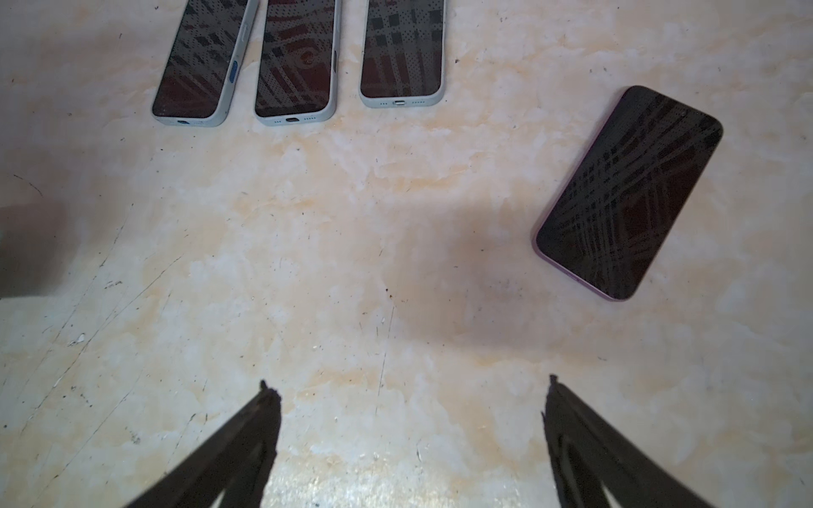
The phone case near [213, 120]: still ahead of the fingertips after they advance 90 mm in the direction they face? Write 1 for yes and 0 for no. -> 1
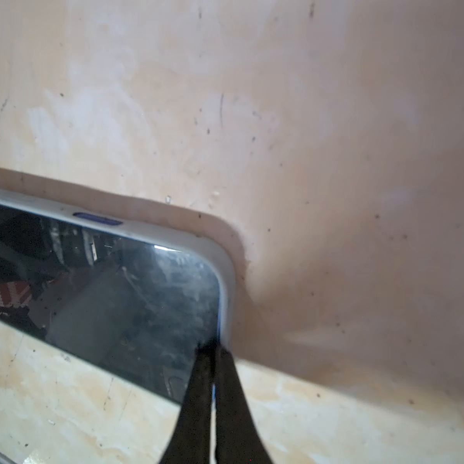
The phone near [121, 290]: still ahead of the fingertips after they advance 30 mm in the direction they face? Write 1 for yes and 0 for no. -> 0
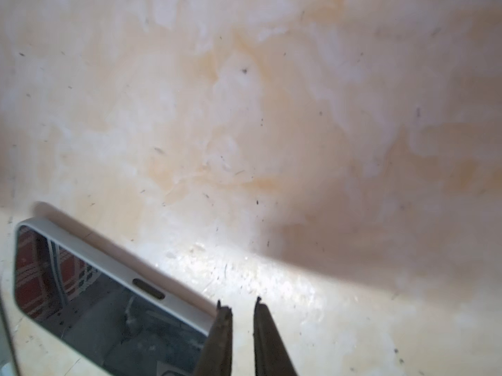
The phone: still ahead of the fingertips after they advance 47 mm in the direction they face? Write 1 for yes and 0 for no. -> 0
